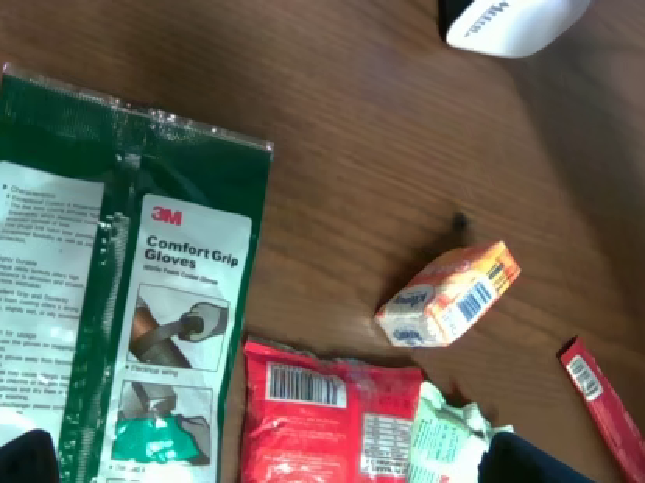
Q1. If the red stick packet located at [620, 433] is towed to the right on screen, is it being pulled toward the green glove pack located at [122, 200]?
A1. no

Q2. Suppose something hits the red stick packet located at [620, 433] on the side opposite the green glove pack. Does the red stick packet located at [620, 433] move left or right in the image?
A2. left

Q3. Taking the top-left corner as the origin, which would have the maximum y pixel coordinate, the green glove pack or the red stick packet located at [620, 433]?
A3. the red stick packet

